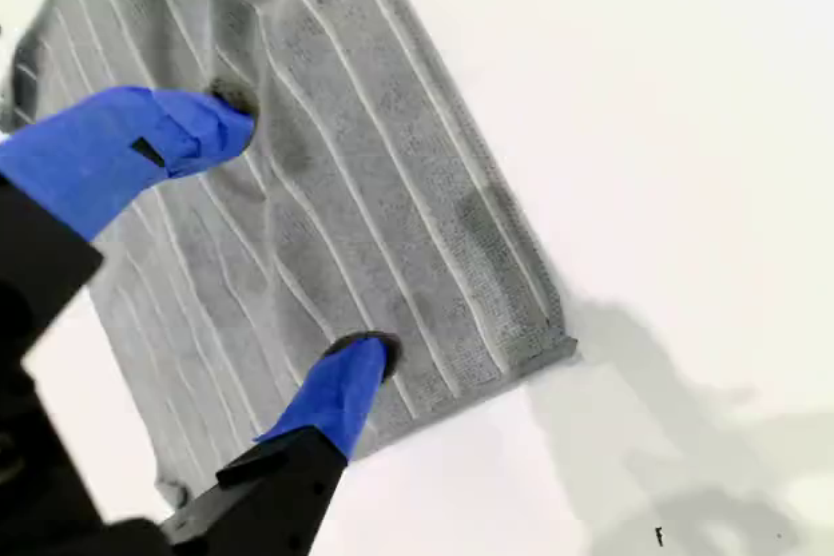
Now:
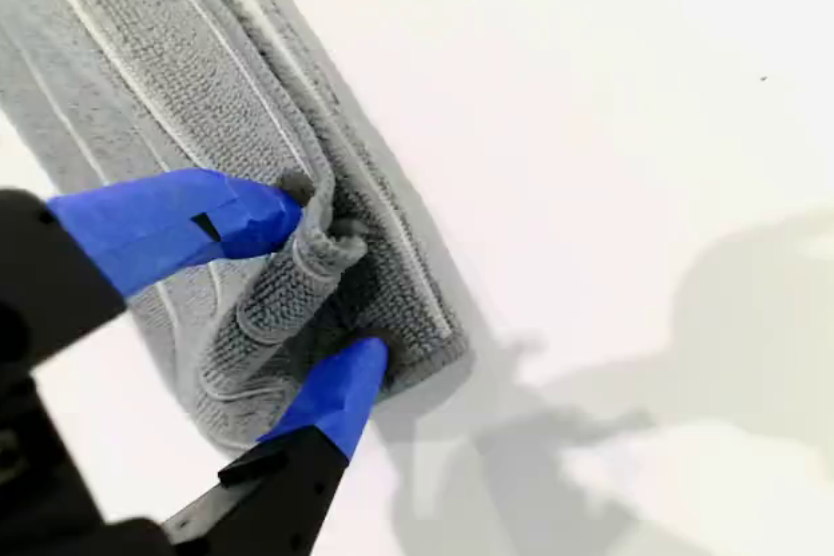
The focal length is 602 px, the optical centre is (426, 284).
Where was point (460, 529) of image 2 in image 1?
[550, 429]
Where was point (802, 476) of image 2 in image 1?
out of view
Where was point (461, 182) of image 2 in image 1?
[535, 107]
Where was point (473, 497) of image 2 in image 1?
[560, 395]
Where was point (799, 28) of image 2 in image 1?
out of view
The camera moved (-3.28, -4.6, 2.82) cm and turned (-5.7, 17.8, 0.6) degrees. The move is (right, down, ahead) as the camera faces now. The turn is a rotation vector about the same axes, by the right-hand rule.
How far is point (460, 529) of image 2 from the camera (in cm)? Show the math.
Same point in image 1: (550, 429)
Lens distortion: small
Without the rotation = (550, 429) rotated by (5.7, -17.8, -0.6) degrees = (361, 365)
Parallax in y = 365 - 529 = -164 px
Pixels from centre = 365 - 284 = 81 px
Depth = (focal length × move down - pixels from centre × move ahead) / parallax = (602 × (-4.6) - 81 × 2.82) / (-164) = (-2769.2 - 228.42) / (-164) = -2997.62 / (-164) = 18.3 cm
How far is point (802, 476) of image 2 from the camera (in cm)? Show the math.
Same point in image 1: out of view, so can't triangulate
Depth ≈ 14.3 cm
